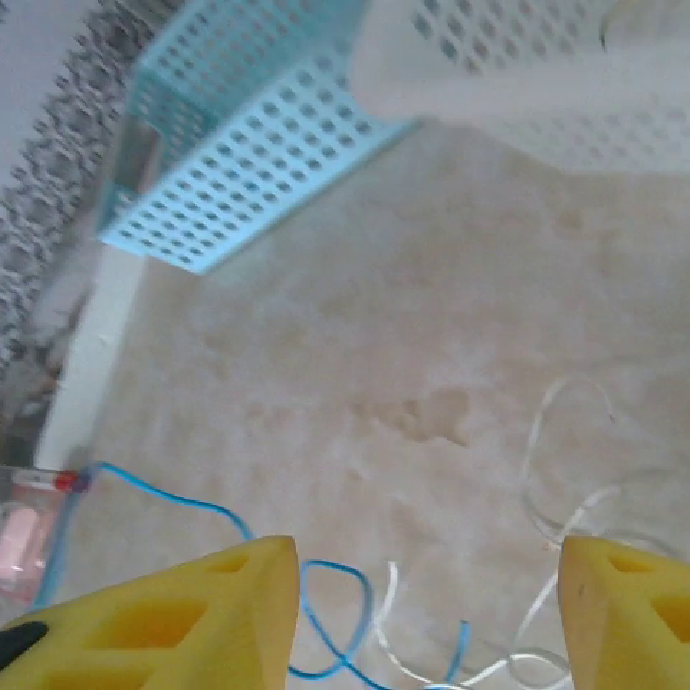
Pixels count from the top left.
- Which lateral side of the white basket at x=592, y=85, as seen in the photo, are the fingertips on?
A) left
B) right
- A
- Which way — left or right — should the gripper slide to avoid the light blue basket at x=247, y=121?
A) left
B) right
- B
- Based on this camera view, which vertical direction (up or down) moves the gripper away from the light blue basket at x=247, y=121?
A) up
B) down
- B
